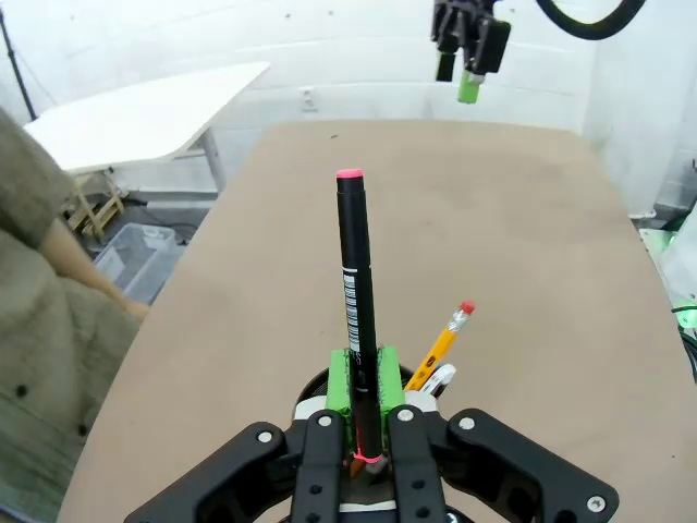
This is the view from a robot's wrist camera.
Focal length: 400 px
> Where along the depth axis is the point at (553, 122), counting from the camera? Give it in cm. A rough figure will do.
136
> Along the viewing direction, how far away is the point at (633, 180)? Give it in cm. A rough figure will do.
143
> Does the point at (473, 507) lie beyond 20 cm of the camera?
yes
